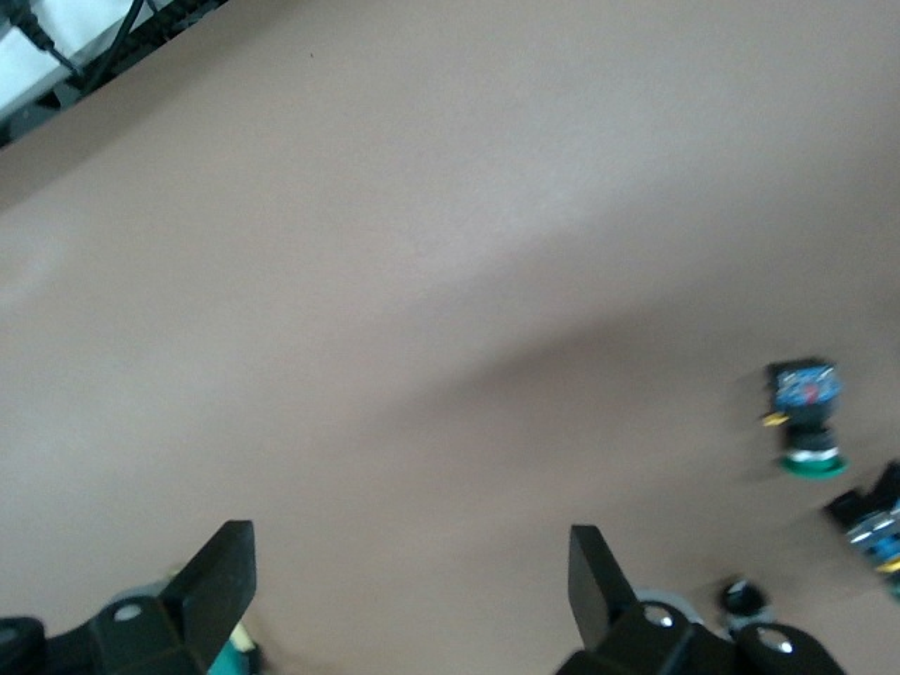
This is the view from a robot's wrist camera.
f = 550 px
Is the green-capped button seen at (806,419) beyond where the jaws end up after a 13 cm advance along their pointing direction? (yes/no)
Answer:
Yes.
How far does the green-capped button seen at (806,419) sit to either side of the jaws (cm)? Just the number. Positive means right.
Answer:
+25.6
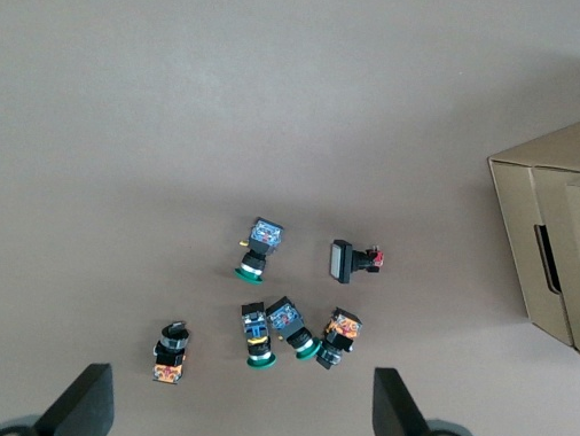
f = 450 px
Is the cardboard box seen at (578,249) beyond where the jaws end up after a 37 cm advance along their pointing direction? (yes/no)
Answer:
No.
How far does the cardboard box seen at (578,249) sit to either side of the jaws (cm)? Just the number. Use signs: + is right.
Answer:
+30.4
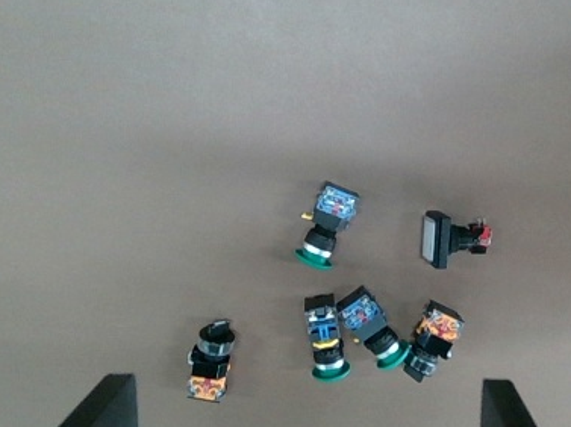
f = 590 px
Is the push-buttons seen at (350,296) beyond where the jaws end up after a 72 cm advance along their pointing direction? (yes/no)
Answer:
No.
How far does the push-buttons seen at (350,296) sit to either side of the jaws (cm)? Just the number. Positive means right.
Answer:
+1.2
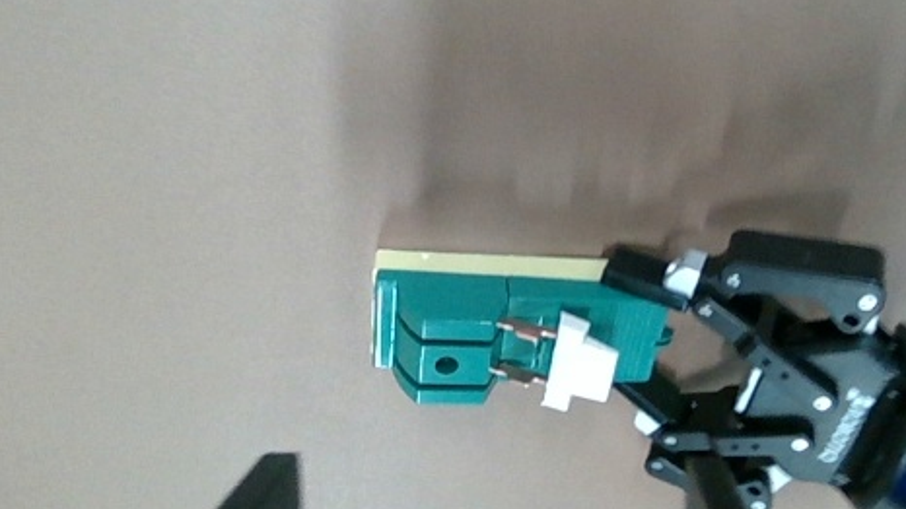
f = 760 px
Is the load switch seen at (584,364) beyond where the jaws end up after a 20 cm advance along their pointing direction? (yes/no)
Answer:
No.
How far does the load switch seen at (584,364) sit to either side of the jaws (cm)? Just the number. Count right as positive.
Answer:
+2.6
